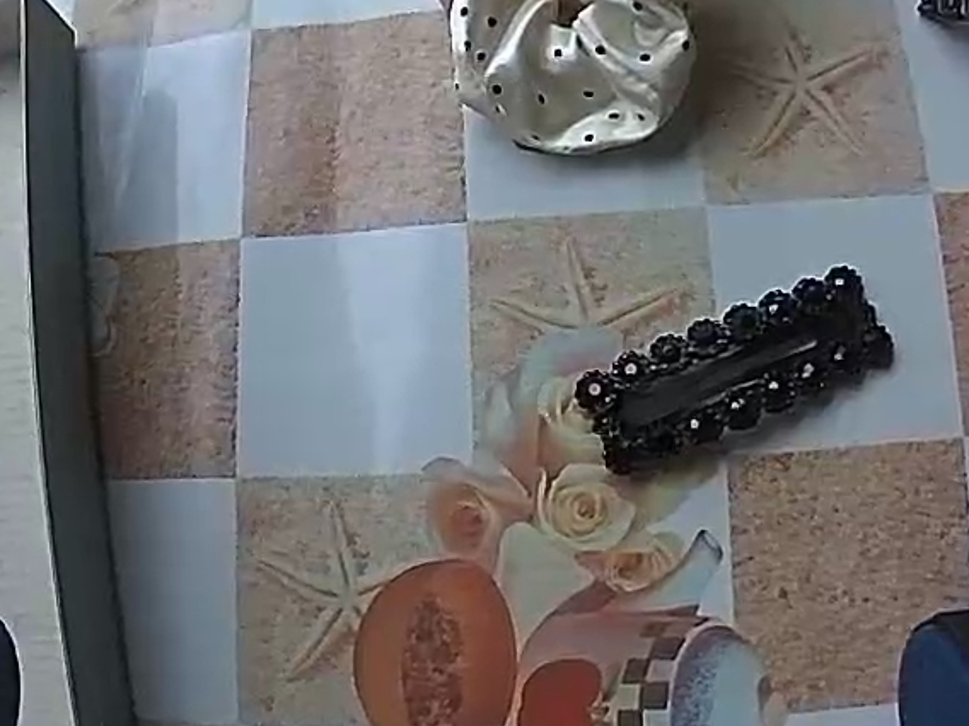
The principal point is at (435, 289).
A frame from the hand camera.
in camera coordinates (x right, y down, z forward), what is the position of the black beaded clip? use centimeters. [7.1, 1.4, 26.3]
